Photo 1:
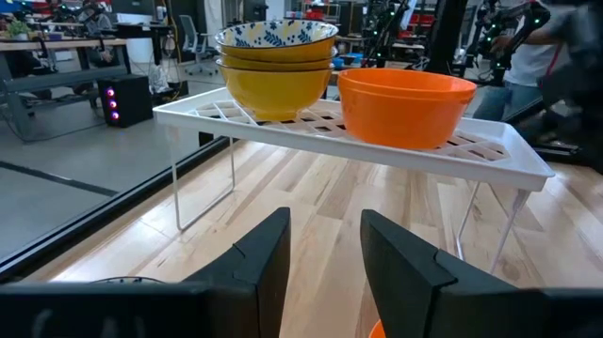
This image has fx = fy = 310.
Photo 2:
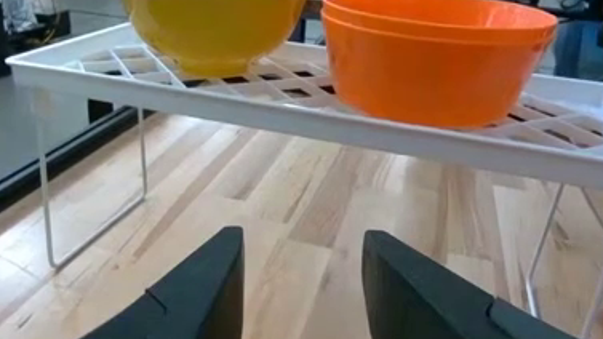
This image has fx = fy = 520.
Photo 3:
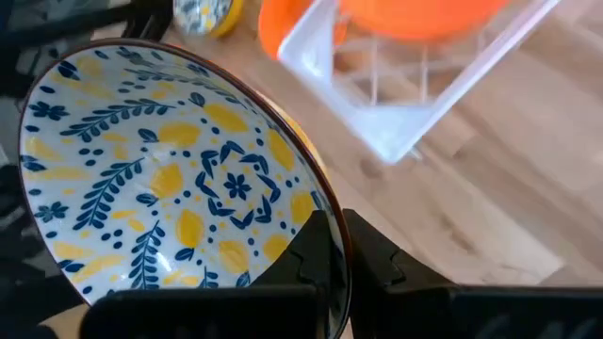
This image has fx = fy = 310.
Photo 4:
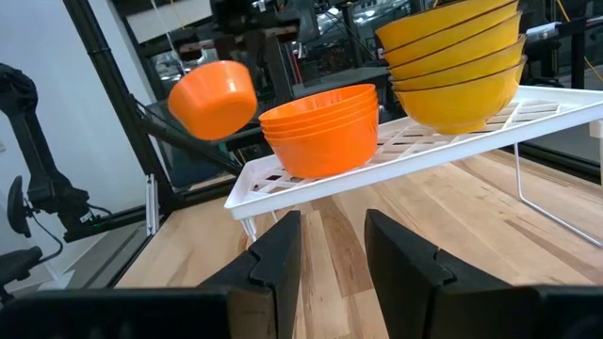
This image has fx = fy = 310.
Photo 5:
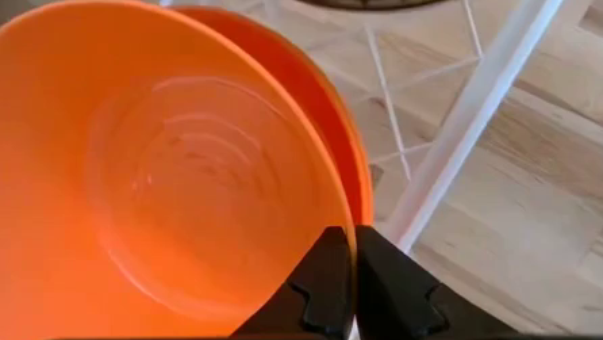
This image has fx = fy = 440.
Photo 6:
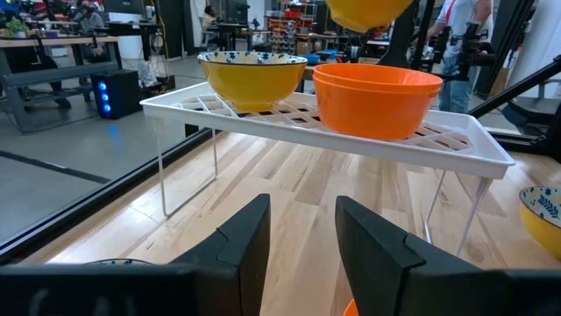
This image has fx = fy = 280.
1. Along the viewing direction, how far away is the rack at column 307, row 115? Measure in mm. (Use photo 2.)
255 mm
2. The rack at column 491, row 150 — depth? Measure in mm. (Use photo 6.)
238 mm
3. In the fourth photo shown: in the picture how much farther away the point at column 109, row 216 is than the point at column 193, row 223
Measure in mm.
166 mm
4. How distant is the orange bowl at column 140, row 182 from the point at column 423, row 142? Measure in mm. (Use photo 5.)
209 mm
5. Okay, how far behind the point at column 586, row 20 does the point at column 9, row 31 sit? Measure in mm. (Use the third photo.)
138 mm
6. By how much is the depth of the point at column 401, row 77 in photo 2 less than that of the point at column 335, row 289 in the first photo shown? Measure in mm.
59 mm
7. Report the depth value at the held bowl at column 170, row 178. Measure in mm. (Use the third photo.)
155 mm
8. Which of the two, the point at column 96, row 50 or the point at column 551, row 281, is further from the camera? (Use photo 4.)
the point at column 96, row 50
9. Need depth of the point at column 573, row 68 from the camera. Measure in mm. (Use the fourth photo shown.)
2829 mm
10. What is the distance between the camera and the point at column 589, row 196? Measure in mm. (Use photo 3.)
283 mm
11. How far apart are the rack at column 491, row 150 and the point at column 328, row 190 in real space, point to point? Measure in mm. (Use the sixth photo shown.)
248 mm
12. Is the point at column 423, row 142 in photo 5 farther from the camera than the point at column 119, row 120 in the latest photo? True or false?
false
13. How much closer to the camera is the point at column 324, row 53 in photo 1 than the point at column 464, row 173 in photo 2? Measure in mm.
284 mm
